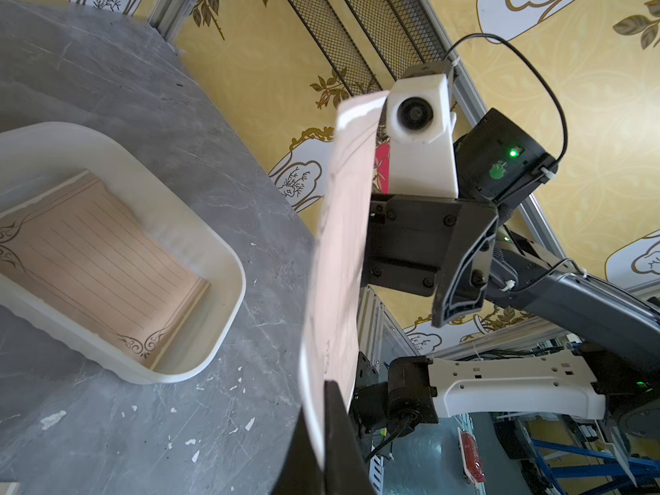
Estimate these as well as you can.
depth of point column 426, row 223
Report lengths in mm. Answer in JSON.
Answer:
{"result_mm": 174}
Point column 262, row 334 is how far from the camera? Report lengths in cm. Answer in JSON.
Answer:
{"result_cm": 41.0}
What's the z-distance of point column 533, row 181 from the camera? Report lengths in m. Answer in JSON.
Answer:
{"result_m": 0.210}
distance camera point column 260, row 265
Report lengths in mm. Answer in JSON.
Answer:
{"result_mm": 469}
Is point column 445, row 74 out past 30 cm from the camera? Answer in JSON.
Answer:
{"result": false}
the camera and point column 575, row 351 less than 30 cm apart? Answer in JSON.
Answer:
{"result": false}
